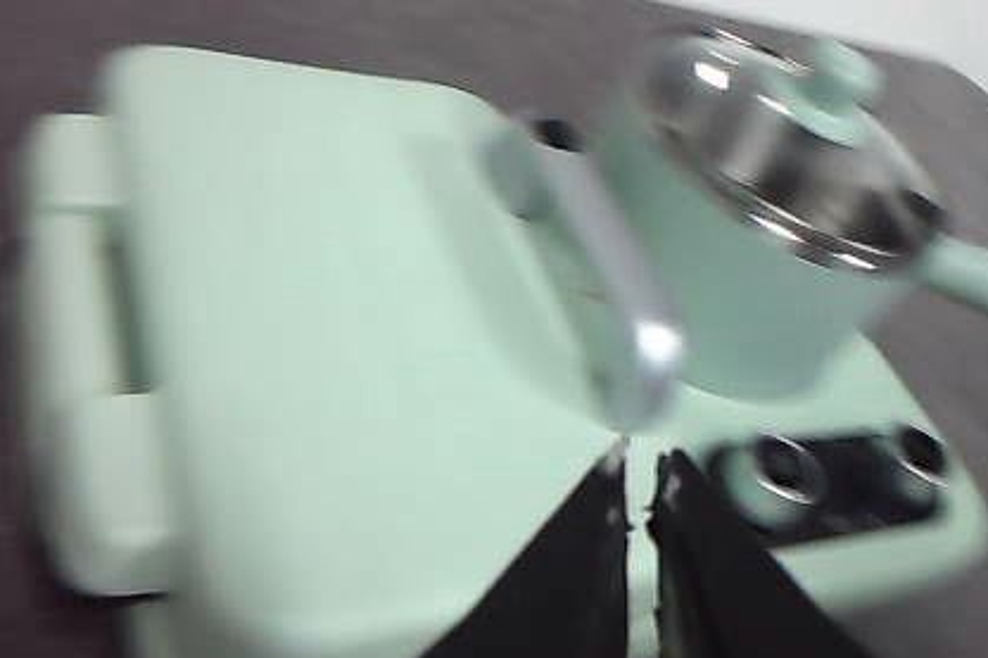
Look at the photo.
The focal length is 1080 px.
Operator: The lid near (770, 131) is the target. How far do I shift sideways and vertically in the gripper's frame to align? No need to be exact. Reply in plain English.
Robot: The gripper should go 5 cm right and 5 cm down.
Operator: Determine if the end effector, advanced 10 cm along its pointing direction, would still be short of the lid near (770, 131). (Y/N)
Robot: Y
